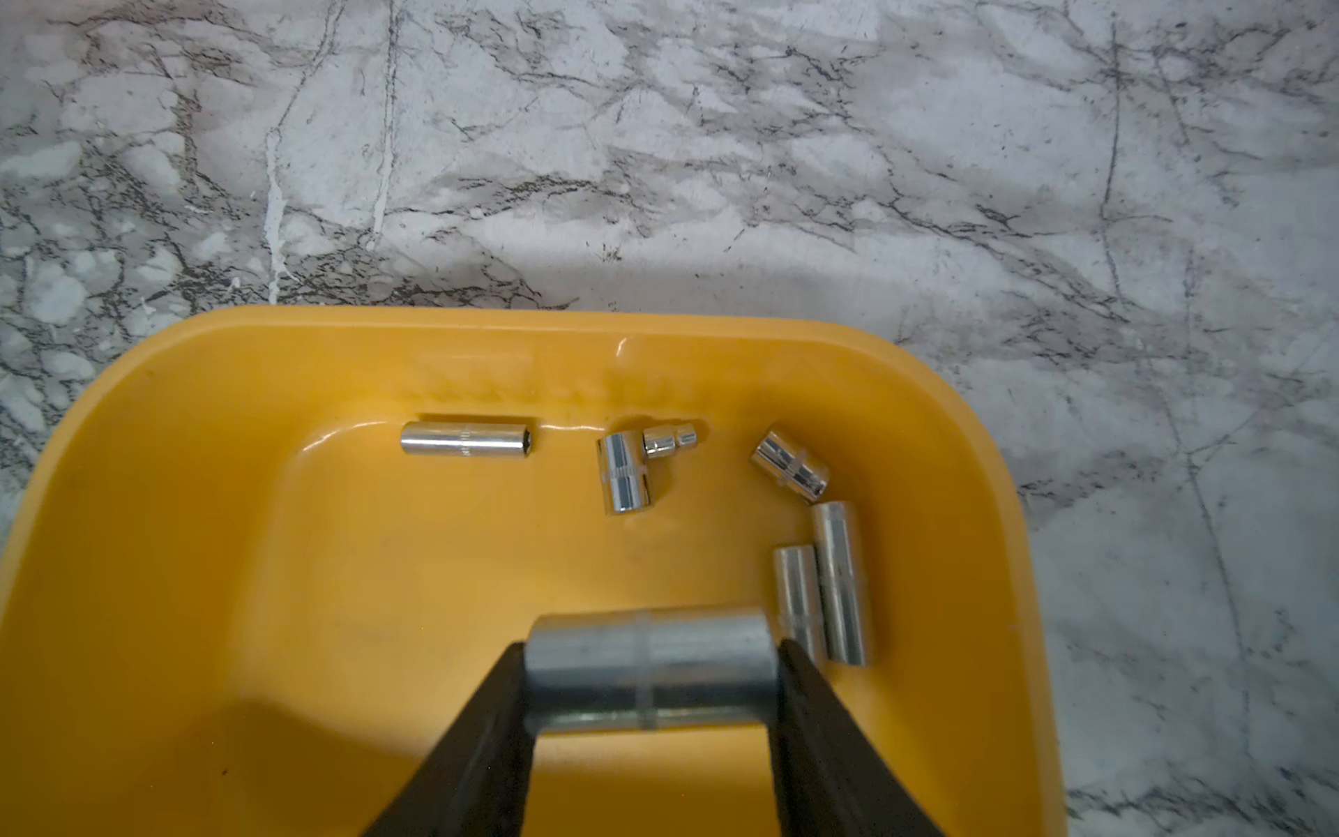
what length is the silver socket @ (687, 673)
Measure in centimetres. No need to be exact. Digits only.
4

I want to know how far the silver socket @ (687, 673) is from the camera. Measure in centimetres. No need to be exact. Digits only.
8

